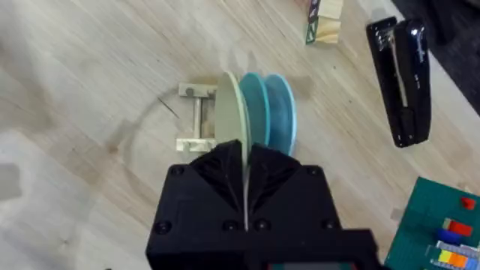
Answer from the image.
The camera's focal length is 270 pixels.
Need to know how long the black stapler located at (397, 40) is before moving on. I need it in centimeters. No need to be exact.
around 17 centimetres

